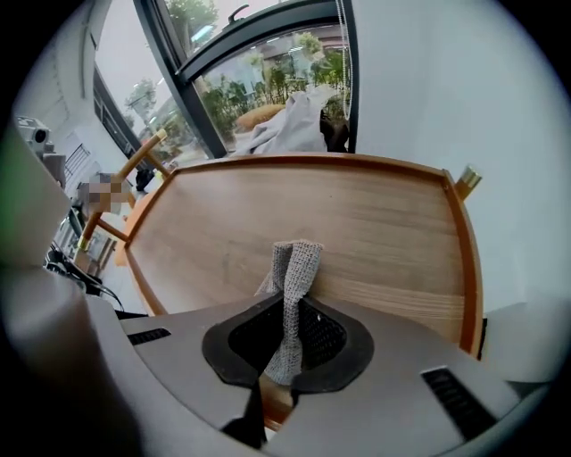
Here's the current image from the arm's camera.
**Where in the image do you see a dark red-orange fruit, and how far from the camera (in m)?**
I don't see a dark red-orange fruit.

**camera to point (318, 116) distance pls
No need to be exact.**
0.30 meters

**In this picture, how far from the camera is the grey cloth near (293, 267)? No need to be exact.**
0.10 meters

